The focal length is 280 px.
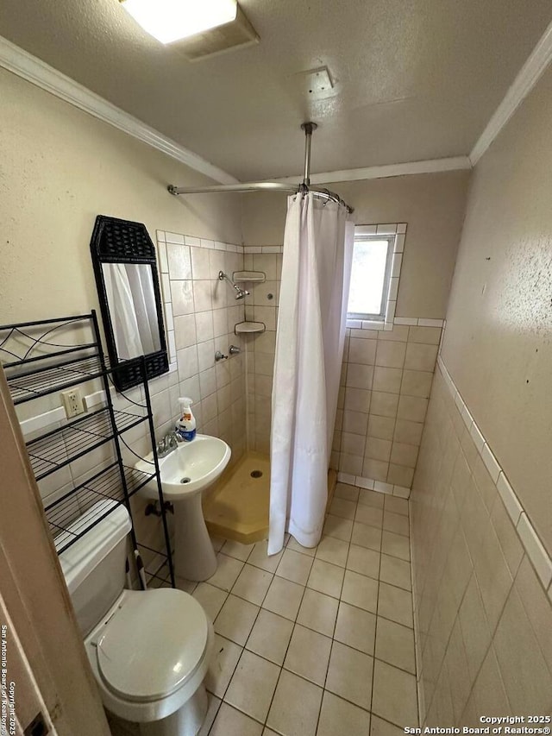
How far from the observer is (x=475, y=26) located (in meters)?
0.76

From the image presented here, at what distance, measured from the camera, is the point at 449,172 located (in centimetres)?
162

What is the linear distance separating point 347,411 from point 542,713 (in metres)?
1.74

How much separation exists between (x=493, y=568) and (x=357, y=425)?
1490 mm

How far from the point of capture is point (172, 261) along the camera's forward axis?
153cm

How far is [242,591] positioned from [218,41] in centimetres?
227

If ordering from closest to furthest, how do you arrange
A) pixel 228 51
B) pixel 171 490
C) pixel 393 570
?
pixel 228 51 → pixel 171 490 → pixel 393 570

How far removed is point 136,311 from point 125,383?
338mm

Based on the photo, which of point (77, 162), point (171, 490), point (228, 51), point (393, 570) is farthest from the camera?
point (393, 570)

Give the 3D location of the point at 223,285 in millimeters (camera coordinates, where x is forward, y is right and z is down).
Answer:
(1985, -364, -577)

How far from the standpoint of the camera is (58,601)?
18.1 inches

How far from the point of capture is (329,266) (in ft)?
4.93

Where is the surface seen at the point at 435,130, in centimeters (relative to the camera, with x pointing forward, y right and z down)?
(130, 72, -108)

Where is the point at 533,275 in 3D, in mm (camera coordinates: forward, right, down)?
(735, 664, -238)

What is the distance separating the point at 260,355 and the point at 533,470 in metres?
1.86

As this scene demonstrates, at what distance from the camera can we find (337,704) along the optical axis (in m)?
1.14

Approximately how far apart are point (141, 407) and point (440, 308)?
184 cm

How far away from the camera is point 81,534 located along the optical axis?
3.27 feet

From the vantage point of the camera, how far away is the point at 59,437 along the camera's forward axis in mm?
1077

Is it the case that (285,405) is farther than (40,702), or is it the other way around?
(285,405)

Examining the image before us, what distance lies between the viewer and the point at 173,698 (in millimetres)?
878

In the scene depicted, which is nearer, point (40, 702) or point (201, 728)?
point (40, 702)

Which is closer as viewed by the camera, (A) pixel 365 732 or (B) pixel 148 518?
(A) pixel 365 732
